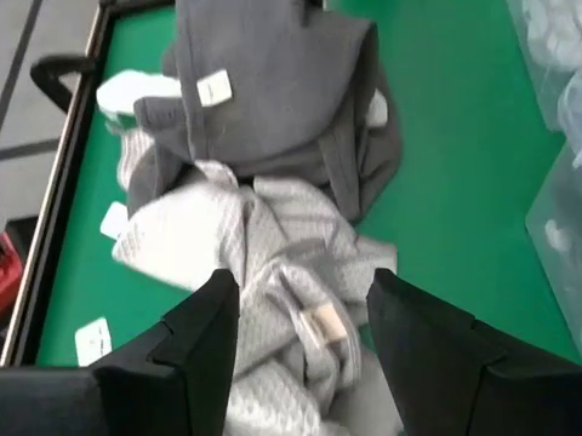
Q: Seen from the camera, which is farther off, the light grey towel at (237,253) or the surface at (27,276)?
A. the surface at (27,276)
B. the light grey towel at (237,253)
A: A
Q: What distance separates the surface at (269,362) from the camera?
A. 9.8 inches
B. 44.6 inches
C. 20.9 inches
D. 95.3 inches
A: A
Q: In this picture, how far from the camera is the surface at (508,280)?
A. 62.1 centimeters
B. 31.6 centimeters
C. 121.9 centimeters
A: B
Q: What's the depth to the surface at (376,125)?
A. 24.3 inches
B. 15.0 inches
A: B
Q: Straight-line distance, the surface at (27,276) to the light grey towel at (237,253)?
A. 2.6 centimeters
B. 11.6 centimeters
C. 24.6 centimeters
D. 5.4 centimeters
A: C
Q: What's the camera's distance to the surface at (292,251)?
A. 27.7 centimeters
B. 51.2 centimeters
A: A
